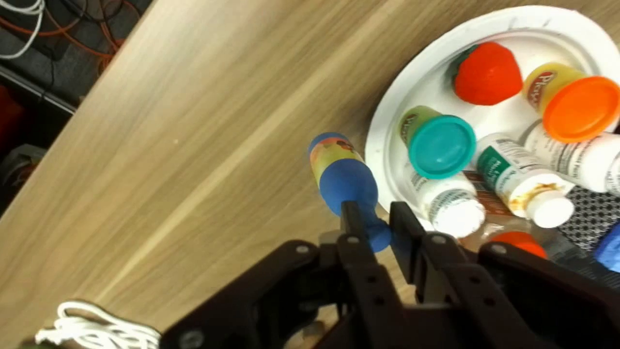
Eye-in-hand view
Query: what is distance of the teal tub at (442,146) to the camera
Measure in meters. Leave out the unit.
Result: 0.271
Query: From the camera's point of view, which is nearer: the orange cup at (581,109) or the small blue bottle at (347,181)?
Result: small blue bottle
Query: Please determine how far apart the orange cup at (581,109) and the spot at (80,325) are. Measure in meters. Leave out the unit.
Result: 0.558
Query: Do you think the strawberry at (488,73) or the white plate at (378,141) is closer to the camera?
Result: strawberry
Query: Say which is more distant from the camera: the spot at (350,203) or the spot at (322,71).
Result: spot at (322,71)
